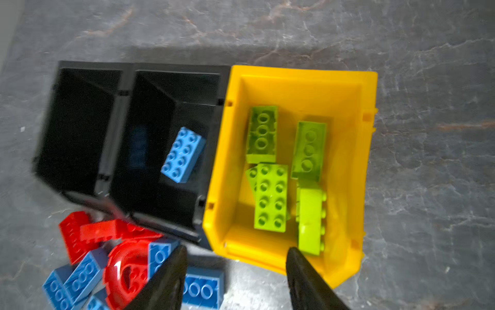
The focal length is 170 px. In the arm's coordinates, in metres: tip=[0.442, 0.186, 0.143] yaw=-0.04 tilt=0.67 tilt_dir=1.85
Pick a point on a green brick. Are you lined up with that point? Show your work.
Green brick: at (270, 208)
Going straight down, the gripper lands at: (256, 221)
Offset right in the image ≈ 0.015 m
Offset up in the image ≈ 0.013 m
Image right, in the arm's axes = (cos(yaw), sin(yaw)) = (cos(-0.04), sin(-0.04)) = (0.999, -0.040)
Image up, in the arm's axes = (-sin(yaw), cos(yaw)) = (0.040, 0.999)
Move = offset right · image right + offset up · image up = 0.015 · (0.999, -0.040) + 0.013 · (0.040, 0.999) = (0.016, 0.012) m
Goal = tip + move = (0.442, 0.186) + (0.016, 0.012) = (0.458, 0.198) m
Distance to move = √(0.016² + 0.012²) = 0.02000 m
Lined up (within 0.02 m)? 0.02000 ≥ 0.02, so no
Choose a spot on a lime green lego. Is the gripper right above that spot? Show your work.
Lime green lego: at (262, 130)
Going straight down, the gripper lands at: (256, 221)
Offset right in the image ≈ 0.007 m
Offset up in the image ≈ 0.093 m
Image right, in the arm's axes = (cos(yaw), sin(yaw)) = (cos(-0.04), sin(-0.04)) = (0.999, -0.040)
Image up, in the arm's axes = (-sin(yaw), cos(yaw)) = (0.040, 0.999)
Move = offset right · image right + offset up · image up = 0.007 · (0.999, -0.040) + 0.093 · (0.040, 0.999) = (0.011, 0.093) m
Goal = tip + move = (0.442, 0.186) + (0.011, 0.093) = (0.453, 0.279) m
Distance to move = √(0.011² + 0.093²) = 0.094 m
Lined up (within 0.02 m)? 0.094 ≥ 0.02, so no
